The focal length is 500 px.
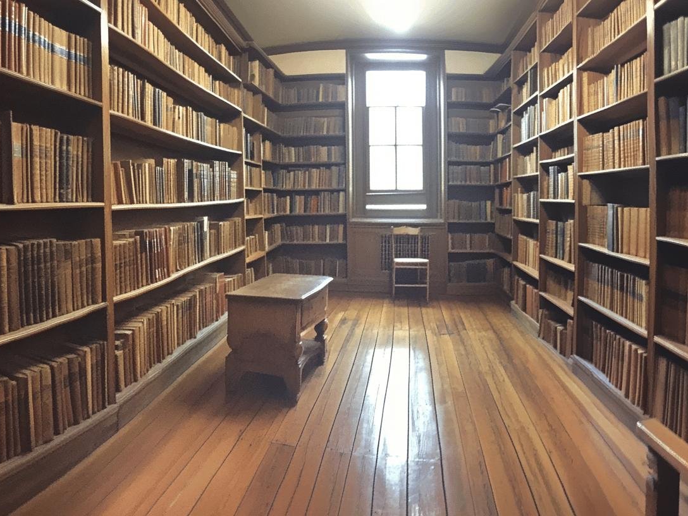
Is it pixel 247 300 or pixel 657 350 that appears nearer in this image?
pixel 657 350

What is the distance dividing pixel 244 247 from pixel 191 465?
2.81 metres

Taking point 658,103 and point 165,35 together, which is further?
point 165,35

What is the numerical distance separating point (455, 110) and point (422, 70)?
698mm

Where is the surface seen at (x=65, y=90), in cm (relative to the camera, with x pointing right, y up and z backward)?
(-119, 72, -214)

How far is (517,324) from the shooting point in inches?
189

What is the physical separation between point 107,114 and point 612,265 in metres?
3.16

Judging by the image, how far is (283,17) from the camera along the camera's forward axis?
562cm

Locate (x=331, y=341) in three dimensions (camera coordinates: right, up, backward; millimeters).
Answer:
(-104, -700, -4226)

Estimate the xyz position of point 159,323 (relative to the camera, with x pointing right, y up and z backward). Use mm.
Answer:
(-1115, -396, -3027)

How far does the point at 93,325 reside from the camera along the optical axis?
244 cm

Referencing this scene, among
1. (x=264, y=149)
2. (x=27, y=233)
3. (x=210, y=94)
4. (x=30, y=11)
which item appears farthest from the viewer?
(x=264, y=149)

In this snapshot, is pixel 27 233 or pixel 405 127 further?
pixel 405 127

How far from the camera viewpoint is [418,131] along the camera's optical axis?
21.9 ft

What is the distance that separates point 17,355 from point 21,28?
1335 millimetres

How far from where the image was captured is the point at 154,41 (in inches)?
120

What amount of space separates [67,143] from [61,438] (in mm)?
1252

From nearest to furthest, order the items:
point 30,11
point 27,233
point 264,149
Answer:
point 30,11, point 27,233, point 264,149

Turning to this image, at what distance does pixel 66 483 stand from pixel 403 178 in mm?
5445

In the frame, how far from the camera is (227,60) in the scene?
4.56 m

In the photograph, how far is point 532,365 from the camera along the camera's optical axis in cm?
356

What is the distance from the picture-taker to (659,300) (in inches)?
92.5

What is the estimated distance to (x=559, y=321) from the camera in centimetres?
398
